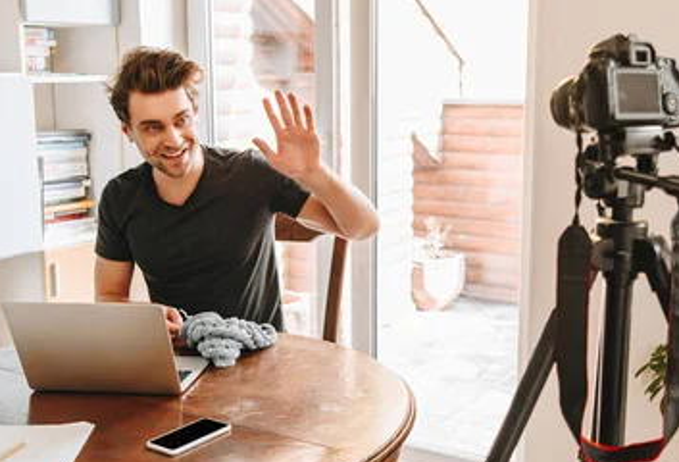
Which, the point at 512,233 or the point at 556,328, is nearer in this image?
the point at 556,328

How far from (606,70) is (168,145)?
1.10m

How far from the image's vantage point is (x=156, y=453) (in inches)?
48.2

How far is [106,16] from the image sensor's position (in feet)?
9.42

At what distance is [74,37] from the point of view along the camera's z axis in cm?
303

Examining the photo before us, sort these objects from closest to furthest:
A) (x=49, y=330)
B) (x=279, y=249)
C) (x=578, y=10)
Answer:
(x=49, y=330)
(x=578, y=10)
(x=279, y=249)

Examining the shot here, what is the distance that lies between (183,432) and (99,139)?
192 cm

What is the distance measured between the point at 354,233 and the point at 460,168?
701 mm

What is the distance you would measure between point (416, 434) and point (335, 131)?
971mm

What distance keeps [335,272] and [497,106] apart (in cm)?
76

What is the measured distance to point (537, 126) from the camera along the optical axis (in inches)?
82.7

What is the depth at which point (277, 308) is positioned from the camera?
2160 mm

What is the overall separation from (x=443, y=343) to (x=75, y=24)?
5.05 ft

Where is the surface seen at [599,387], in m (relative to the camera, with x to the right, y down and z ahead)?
(0.38, 0.23, 1.28)

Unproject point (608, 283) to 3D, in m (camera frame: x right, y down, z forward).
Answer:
(0.38, 0.07, 1.23)

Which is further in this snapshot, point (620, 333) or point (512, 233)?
point (512, 233)

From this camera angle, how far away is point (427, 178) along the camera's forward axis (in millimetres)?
2654

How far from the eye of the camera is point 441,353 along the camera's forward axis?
9.07 feet

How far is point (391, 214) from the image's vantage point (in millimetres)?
2697

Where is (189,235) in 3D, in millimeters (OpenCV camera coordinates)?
(-349, 11, 2041)

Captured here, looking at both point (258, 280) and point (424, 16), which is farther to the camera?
point (424, 16)

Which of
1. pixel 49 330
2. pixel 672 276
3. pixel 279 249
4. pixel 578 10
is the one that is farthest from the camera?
pixel 279 249

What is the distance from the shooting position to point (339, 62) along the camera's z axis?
268 cm
